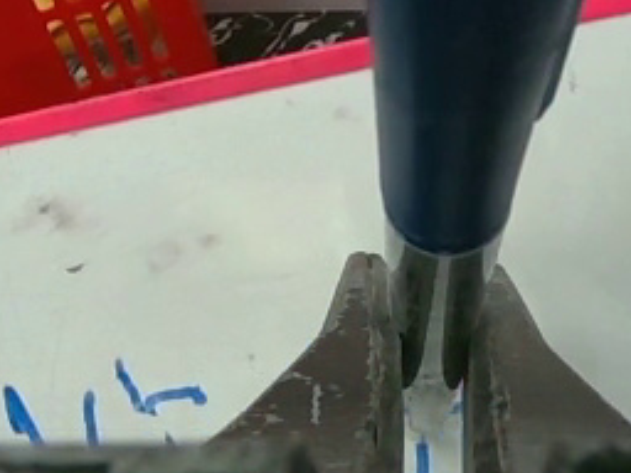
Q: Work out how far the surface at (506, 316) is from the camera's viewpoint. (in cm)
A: 11.7 centimetres.
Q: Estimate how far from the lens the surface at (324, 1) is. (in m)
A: 0.791 metres.
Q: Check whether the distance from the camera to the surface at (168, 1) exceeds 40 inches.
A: No.
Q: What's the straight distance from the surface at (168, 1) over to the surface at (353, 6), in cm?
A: 28.2 centimetres.
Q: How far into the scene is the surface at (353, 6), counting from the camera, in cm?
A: 78.1 centimetres.
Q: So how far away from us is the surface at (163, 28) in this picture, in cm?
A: 53.8 centimetres.
